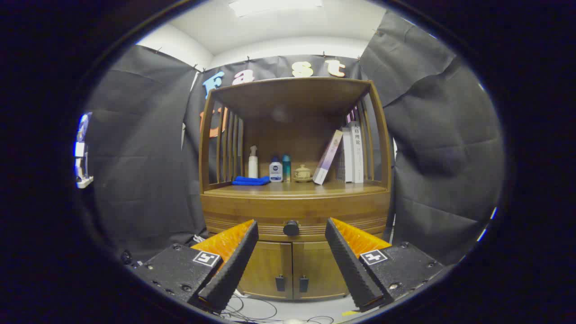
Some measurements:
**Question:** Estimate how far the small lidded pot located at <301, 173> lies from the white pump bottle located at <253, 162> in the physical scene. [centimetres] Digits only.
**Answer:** 23.6

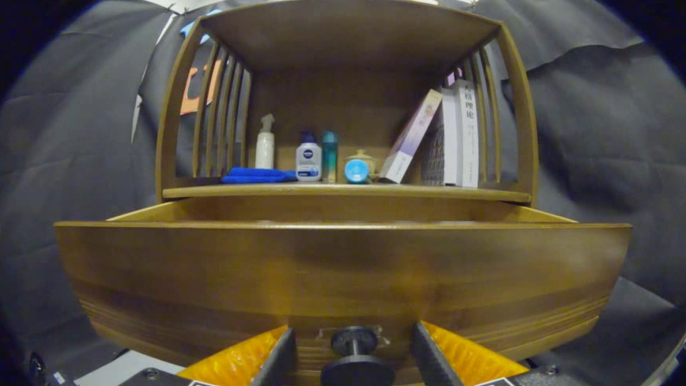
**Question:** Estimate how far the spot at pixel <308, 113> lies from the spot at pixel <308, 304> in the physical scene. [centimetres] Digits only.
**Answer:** 61.0

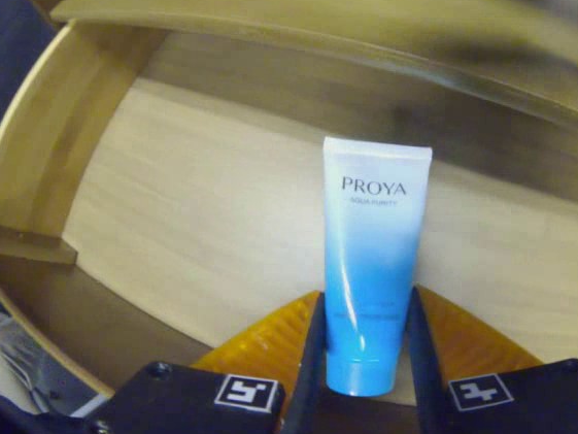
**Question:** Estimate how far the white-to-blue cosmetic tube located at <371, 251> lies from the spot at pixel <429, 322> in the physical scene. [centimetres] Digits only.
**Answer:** 3.9

